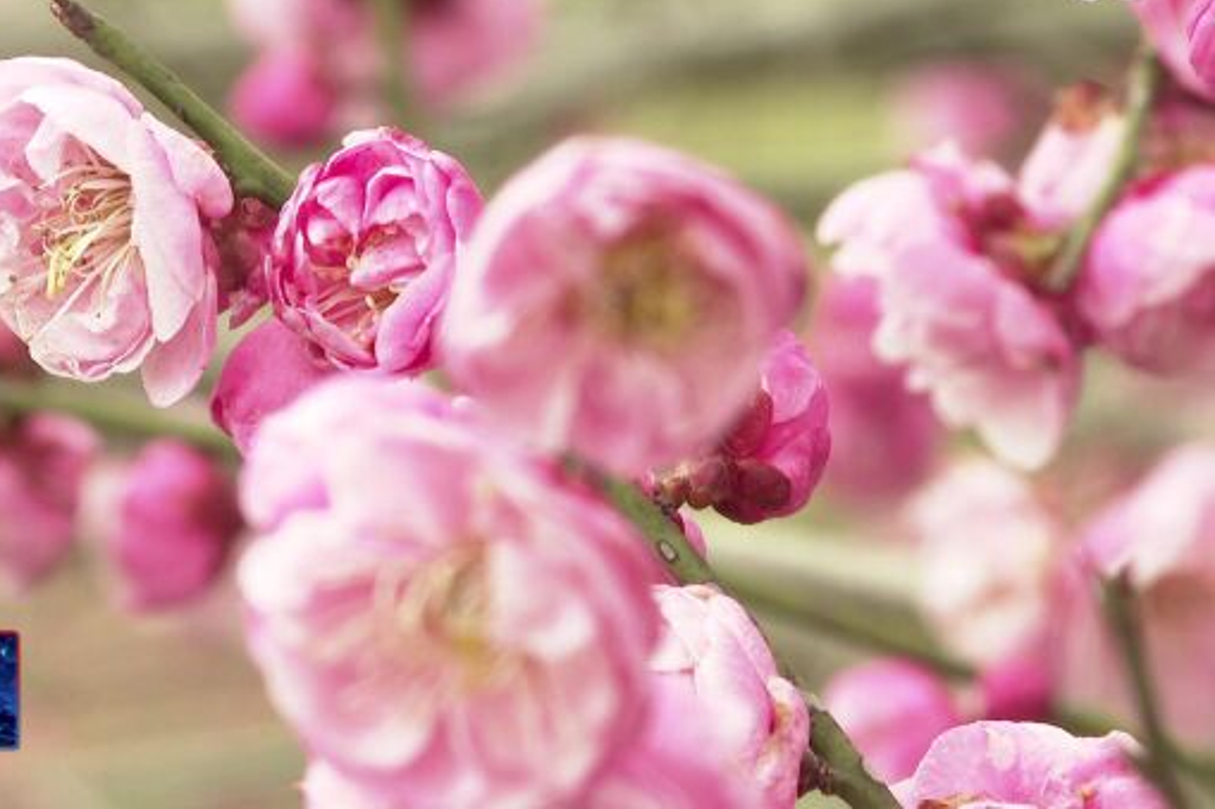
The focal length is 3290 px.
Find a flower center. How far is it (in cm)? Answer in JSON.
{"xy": [87, 225], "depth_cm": 25.2}
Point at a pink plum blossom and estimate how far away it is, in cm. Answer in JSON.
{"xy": [619, 301], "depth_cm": 20.4}
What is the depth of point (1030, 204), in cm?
32.0
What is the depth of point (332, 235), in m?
0.237
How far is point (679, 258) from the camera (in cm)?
20.2
